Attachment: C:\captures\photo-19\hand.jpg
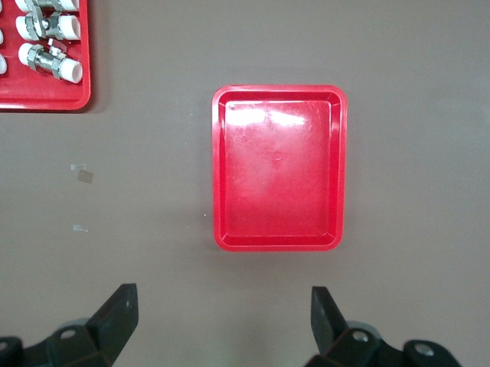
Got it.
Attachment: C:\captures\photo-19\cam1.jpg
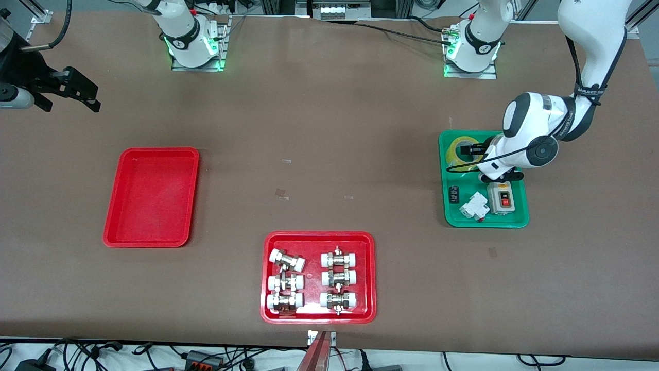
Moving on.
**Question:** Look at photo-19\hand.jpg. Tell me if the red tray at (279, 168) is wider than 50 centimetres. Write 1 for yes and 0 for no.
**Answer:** 0

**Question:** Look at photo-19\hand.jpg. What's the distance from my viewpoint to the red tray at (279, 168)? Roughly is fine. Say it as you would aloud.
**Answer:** Sixty-two centimetres

